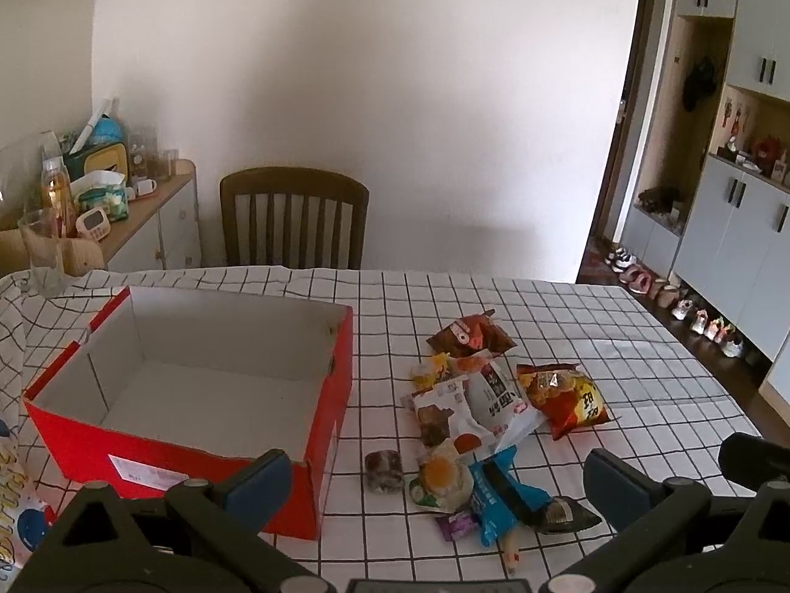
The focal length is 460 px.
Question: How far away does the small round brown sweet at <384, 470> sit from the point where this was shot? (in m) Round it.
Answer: The camera is 0.39 metres from the small round brown sweet at <384, 470>.

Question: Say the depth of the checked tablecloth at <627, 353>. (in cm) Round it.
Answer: Approximately 64 centimetres.

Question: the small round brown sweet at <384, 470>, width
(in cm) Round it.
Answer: 3 centimetres or so.

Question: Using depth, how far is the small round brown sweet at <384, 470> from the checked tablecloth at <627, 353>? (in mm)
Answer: About 429 millimetres, straight-line.

